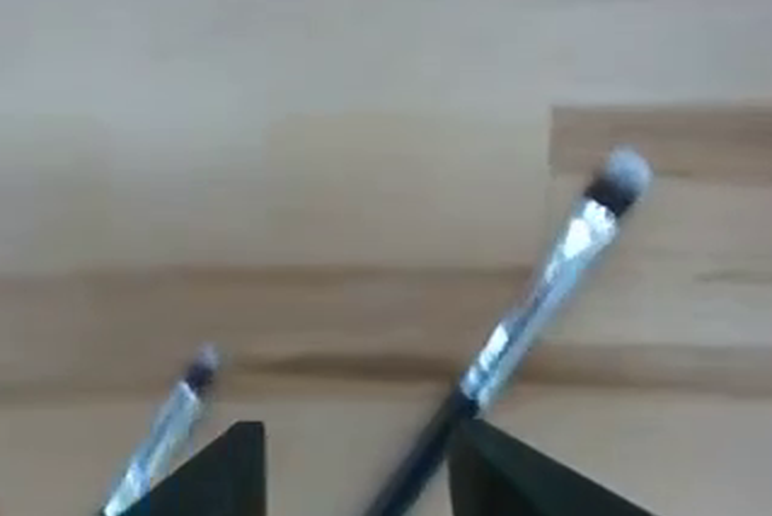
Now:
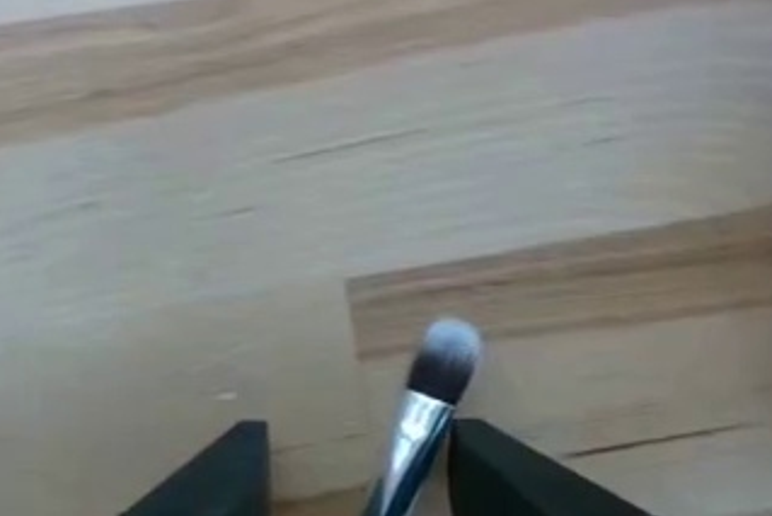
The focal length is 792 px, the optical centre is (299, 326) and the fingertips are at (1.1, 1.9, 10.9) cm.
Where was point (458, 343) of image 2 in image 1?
[631, 173]
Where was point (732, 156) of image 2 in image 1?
out of view
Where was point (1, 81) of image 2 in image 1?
out of view
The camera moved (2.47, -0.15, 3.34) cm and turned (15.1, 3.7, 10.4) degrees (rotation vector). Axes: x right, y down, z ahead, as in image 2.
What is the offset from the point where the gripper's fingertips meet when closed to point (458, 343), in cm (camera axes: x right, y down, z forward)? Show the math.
Match in image 1: (631, 173)
Lens distortion: small
Corrected for the turn = (631, 173) rotated by (-15.1, -3.7, -10.4) degrees = (552, 334)
Parallax in x = 552 - 458 = 94 px
Pixels from centre = 552 - 299 = 253 px
Depth = (focal length * move right - pixels from centre * move ahead) / parallax = (792 * 2.47 - 253 * 3.34) / 94 = (1956.24 - 845.02) / 94 = 1111.22 / 94 = 11.8 cm
Right of the camera = (x - centre x) * depth / focal length = (458 - 299) * 11.8 / 792 = 2.4 cm
Down from the camera = (y - centre y) * depth / focal length = (343 - 326) * 11.8 / 792 = 0.3 cm
From the fingertips = (right, down, depth) - fingertips = (2.4, 0.3, 11.8) - (1.1, 1.9, 10.9) = (1.3, -1.6, 0.9) cm
Between the fingers? maybe
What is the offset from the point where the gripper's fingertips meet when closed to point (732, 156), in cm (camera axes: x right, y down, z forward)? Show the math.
Match in image 1: out of view, so can't triangulate
Depth by eye ~ 11.9 cm
Right of the camera = (x - centre x) * depth / focal length = (732 - 299) * 11.9 / 792 = 6.5 cm
Down from the camera = (y - centre y) * depth / focal length = (156 - 326) * 11.9 / 792 = -2.6 cm
From the fingertips = (right, down, depth) - fingertips = (6.5, -2.6, 11.9) - (1.1, 1.9, 10.9) = (5.4, -4.5, 1.0) cm
Between the fingers? no
